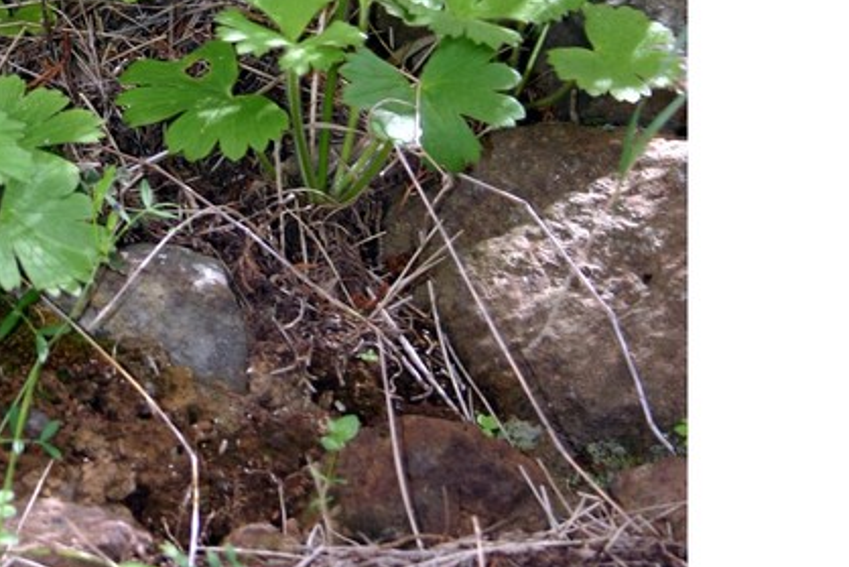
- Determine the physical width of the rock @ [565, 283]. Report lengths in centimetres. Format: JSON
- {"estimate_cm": 12.8}
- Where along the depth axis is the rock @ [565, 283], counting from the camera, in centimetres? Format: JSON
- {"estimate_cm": 96.9}
